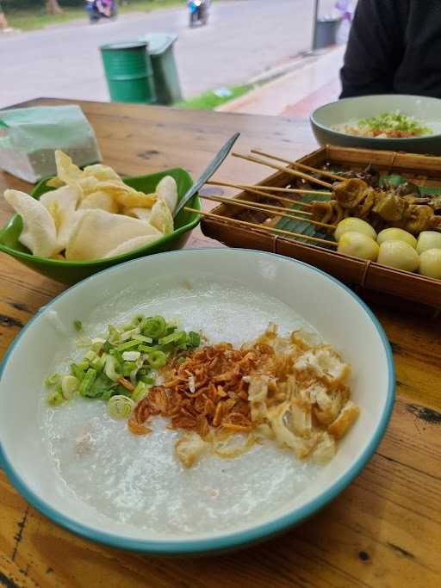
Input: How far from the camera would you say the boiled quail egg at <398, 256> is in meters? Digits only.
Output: 0.371
